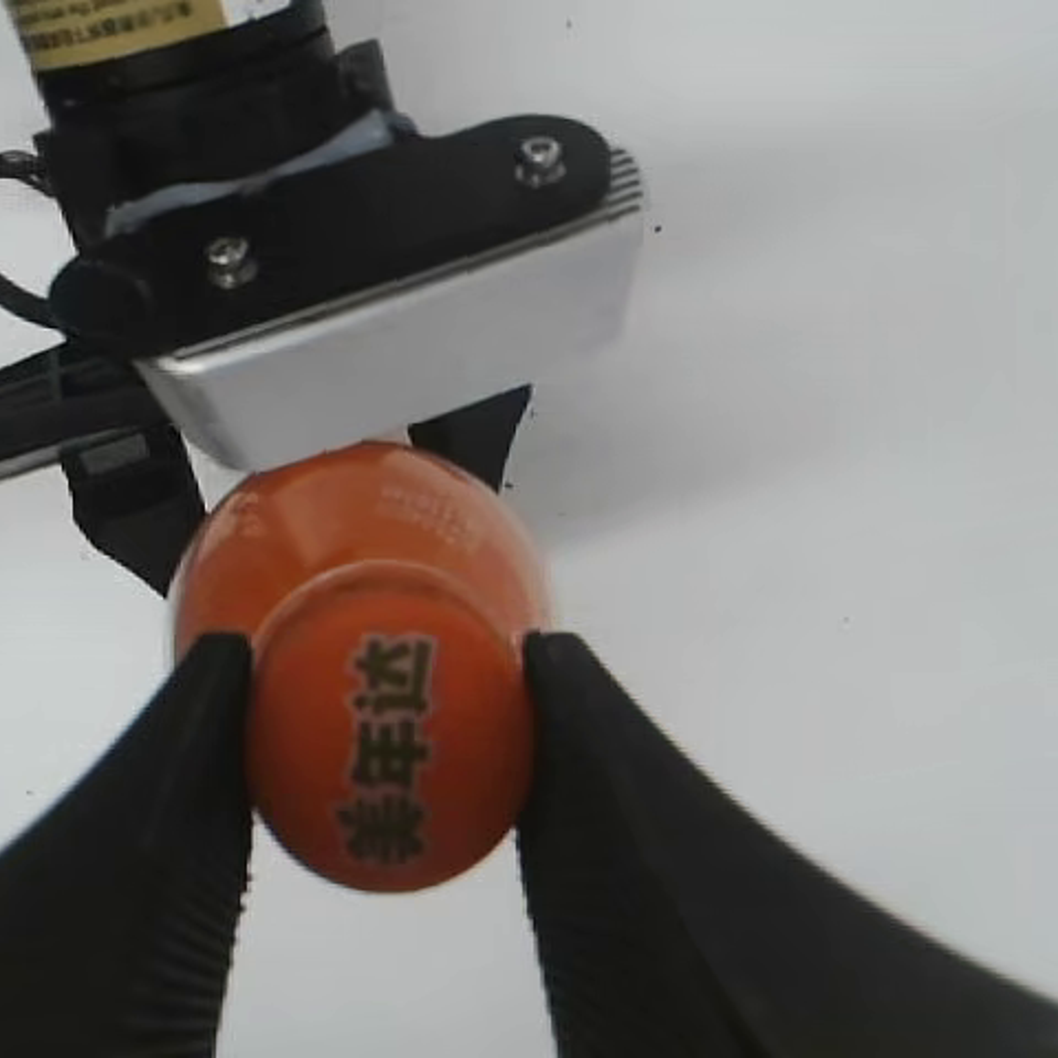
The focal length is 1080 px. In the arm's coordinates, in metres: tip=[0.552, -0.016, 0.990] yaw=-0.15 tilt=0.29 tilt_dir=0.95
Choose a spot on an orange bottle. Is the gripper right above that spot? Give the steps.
Orange bottle: pixel (380, 578)
Spot straight below the gripper: (392, 716)
Error right in the picture ≈ -0.001 m
Error up in the picture ≈ 0.015 m
Picture right, in the arm's axes = (cos(yaw), sin(yaw)) = (cos(-0.15), sin(-0.15)) = (0.989, -0.149)
Picture up, in the arm's axes = (-sin(yaw), cos(yaw)) = (0.149, 0.989)
Move = error right × picture right + error up × picture up = -0.001 × (0.989, -0.149) + 0.015 × (0.149, 0.989) = (0.001, 0.015) m
New position = tip + move = (0.552, -0.016) + (0.001, 0.015) = (0.553, -0.001) m
Distance to move = √(0.001² + 0.015²) = 0.015 m
Lined up (within 0.02 m)? 0.015 < 0.02, so yes
